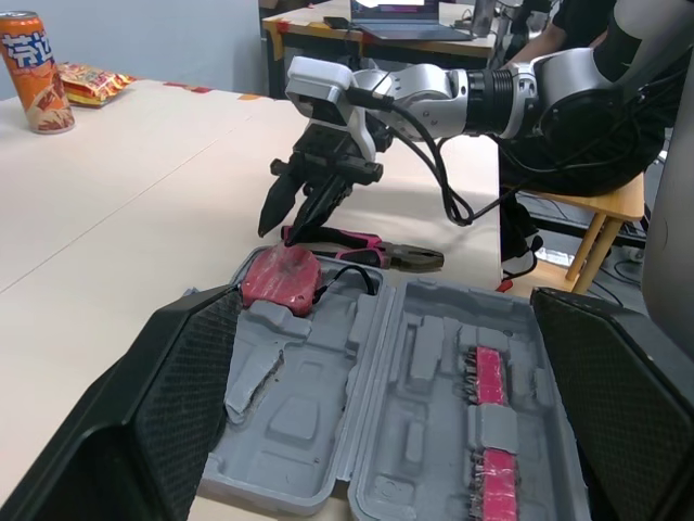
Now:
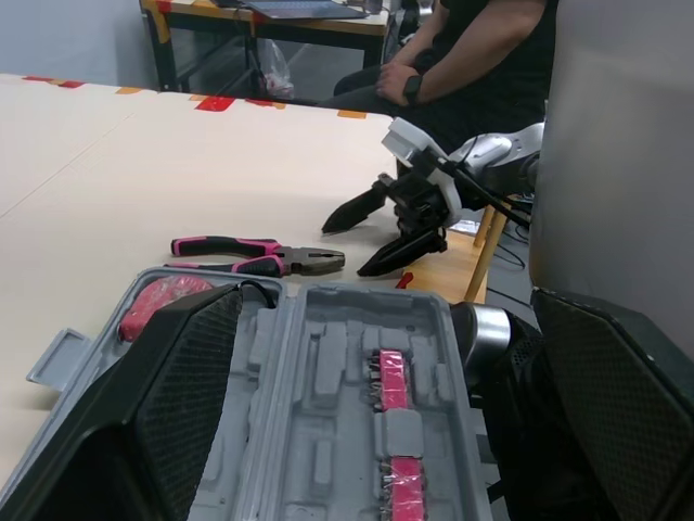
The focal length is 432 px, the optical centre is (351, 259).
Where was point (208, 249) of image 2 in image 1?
[313, 237]
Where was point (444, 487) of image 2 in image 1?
[538, 489]
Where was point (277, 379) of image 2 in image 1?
[374, 358]
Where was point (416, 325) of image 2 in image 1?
[514, 330]
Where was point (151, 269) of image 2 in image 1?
[263, 248]
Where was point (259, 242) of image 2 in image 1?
[362, 236]
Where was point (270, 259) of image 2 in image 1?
[372, 252]
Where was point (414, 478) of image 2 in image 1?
[508, 471]
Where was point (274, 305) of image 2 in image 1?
[374, 293]
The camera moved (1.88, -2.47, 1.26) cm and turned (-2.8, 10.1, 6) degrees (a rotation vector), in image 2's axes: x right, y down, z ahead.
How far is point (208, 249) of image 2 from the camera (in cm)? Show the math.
Match in image 1: (313, 237)
Lens distortion: small
Without the rotation = (313, 237) rotated by (2.8, -10.1, -6) degrees = (231, 223)
Shift in y = 223 - 249 = -26 px
Pixels from centre = 223 - 259 = -36 px
Depth = (focal length × move down - pixels from centre × move ahead) / shift = (432 × (-2.47) - (-36) × 1.26) / (-26) = (-1067.04 - (-45.36)) / (-26) = -1021.68 / (-26) = 39.3 cm
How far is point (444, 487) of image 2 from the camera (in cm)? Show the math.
Match in image 1: (538, 489)
Lens distortion: small
Without the rotation = (538, 489) rotated by (2.8, -10.1, -6) degrees = (470, 435)
Shift in y = 435 - 487 = -52 px
Pixels from centre = 435 - 259 = 176 px
Depth = (focal length × move down - pixels from centre × move ahead) / shift = (432 × (-2.47) - 176 × 1.26) / (-52) = (-1067.04 - 221.76) / (-52) = -1288.8 / (-52) = 24.8 cm
